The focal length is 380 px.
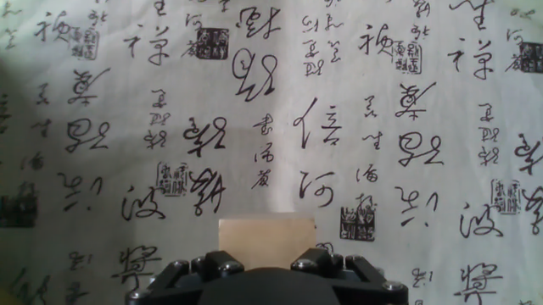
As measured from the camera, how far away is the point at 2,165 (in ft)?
1.149

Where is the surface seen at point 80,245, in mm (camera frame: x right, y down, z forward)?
(-173, 86, 345)

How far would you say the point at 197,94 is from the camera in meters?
0.360

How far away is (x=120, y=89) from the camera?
36.0cm

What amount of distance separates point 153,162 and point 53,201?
9.5 centimetres

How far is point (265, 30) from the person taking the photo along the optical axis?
367mm

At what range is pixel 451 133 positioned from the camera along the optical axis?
0.359 metres

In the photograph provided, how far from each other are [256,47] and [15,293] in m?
0.312

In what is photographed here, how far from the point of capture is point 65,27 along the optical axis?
36.5 cm

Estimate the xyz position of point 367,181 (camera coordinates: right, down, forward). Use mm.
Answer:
(86, 30, 353)

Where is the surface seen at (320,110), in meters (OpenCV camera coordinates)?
(0.044, -0.036, 0.359)

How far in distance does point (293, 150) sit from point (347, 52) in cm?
10.7

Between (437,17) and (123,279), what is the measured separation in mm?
380

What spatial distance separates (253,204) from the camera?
0.348m

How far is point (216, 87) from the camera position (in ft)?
1.183

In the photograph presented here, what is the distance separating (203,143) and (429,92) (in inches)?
8.58

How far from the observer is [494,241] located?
349 millimetres

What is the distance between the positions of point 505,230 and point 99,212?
1.208 feet
